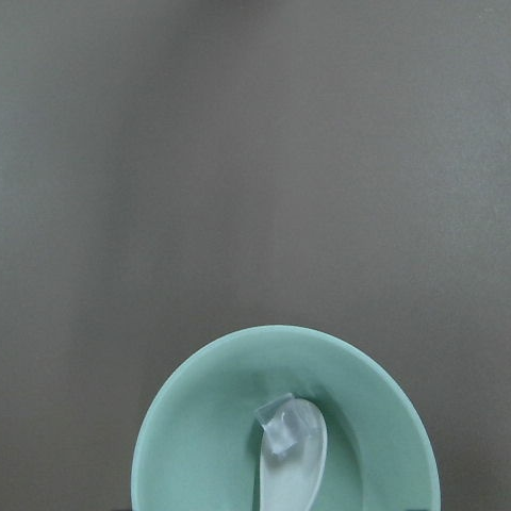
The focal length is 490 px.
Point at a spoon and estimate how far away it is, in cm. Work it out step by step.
Pixel: (295, 433)
Opposite edges: (261, 453), (326, 453)
Size in pixels = 326 - 261 = 65 px
Real size: about 3.4 cm
Distance from the camera = focal length * real size / size in pixels = 490 * 3.4 / 65 = 25.6 cm
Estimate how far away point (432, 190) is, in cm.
30.7
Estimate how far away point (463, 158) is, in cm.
31.0
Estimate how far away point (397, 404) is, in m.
0.215
